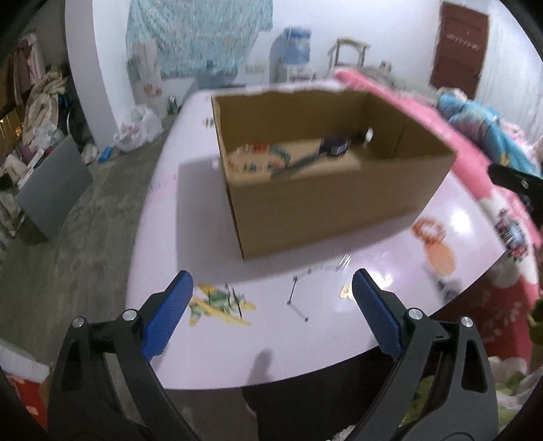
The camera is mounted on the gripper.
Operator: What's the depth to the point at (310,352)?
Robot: 0.16 m.
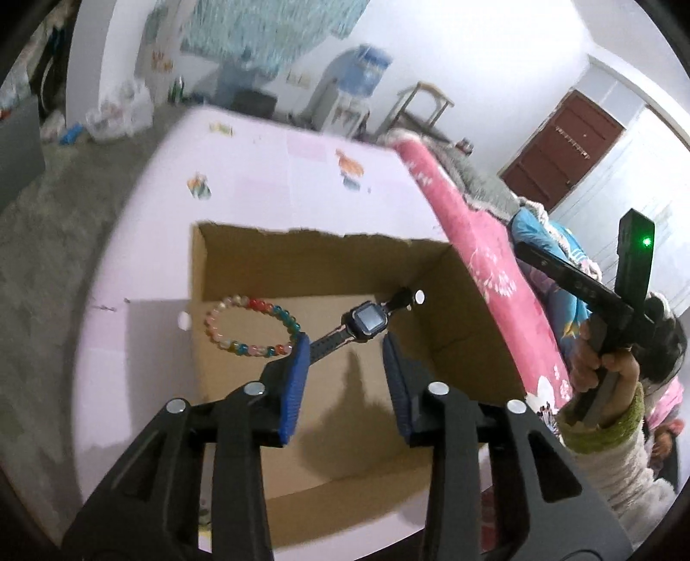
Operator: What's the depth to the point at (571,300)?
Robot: 0.54 m.
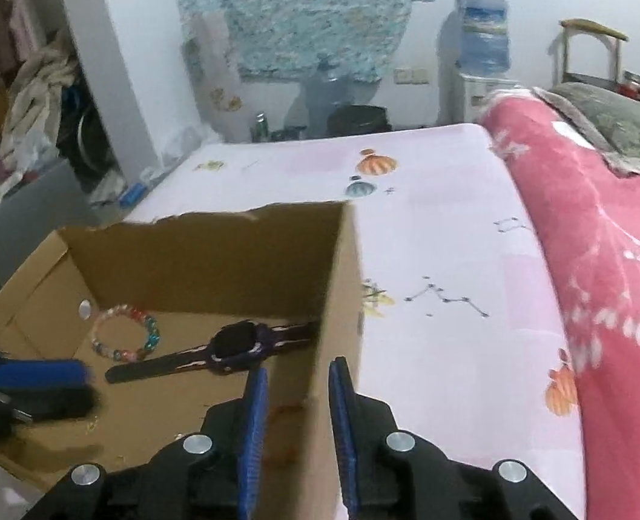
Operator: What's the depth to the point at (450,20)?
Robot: 1.50 m.
